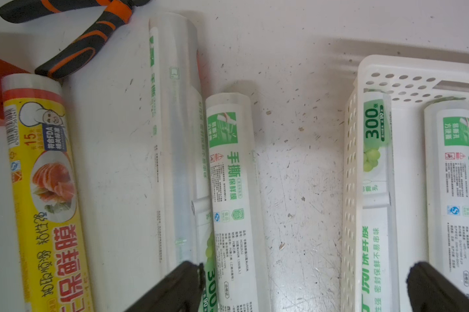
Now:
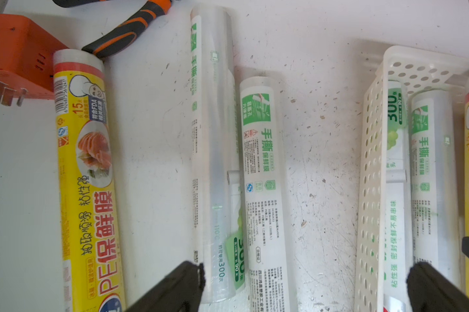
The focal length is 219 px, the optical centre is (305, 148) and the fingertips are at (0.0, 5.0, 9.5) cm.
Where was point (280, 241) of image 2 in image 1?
[250, 274]
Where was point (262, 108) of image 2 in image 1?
[227, 129]
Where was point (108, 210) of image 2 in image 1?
[71, 245]
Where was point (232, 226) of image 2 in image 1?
[198, 259]
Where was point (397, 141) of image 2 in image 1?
[380, 161]
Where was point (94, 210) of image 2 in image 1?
[54, 248]
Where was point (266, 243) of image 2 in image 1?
[234, 278]
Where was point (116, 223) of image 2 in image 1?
[83, 256]
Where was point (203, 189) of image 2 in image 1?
[166, 222]
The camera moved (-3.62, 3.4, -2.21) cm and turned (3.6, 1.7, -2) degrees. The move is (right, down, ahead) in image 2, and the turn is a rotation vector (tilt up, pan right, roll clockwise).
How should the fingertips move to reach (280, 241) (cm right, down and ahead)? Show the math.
Match in image 1: (250, 274)
Lens distortion: small
Corrected for the turn = (250, 274) rotated by (-3.6, -1.7, 2) degrees = (236, 292)
Disparity in y = 292 − 241 = 51 px
Pixels from centre = 292 − 148 = 144 px
Depth = (focal length × move down − pixels from centre × move ahead) ÷ disparity = (219 × 3.4 − 144 × (-2.21)) ÷ 51 = (744.6 − (-318.24)) ÷ 51 = 1062.84 ÷ 51 = 20.8 cm
Right of the camera ≈ -2.4 cm
Down from the camera ≈ 8.2 cm
From the fingertips = (right, down, depth) − fingertips = (-2.4, 8.2, 20.8) − (0.0, 5.0, 9.5) = (-2.4, 3.2, 11.3) cm
Between the fingers? no
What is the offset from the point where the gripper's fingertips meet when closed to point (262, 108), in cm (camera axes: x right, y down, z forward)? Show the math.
Match in image 1: (227, 129)
Lens distortion: small
Corrected for the turn = (227, 129) rotated by (-3.6, -1.7, 2) degrees = (220, 140)
Disparity in x = 220 − 262 = -42 px
Pixels from centre = 220 − 305 = -85 px
Depth = (focal length × move right − pixels from centre × move ahead) ÷ disparity = (219 × (-3.62) − (-85) × (-2.21)) ÷ (-42) = (-792.78 − 187.85) ÷ (-42) = -980.63 ÷ (-42) = 23.3 cm
Right of the camera ≈ -4.6 cm
Down from the camera ≈ -4.0 cm
From the fingertips = (right, down, depth) − fingertips = (-4.6, -4.0, 23.3) − (0.0, 5.0, 9.5) = (-4.6, -9.0, 13.8) cm
Between the fingers? no
